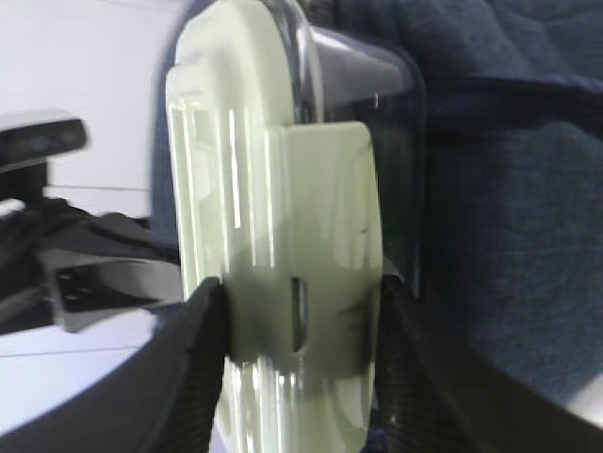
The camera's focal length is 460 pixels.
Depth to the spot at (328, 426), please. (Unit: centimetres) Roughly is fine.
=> roughly 10 centimetres
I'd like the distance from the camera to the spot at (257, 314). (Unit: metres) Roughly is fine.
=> roughly 0.10 metres
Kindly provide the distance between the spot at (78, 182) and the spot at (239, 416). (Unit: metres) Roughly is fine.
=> roughly 0.88 metres
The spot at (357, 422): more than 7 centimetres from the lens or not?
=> yes
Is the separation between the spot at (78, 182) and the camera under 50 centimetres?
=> no
